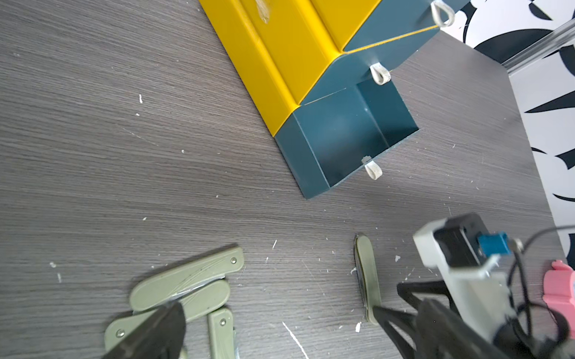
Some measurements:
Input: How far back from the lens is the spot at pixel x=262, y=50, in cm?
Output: 25.8 centimetres
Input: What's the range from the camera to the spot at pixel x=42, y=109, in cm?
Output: 23.4 centimetres
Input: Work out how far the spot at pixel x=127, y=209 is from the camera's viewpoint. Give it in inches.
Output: 9.4 inches
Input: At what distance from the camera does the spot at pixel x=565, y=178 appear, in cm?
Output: 59.9 centimetres
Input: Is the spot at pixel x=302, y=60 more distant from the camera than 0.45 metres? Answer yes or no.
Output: no
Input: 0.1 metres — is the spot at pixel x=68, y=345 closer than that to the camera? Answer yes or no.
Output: no
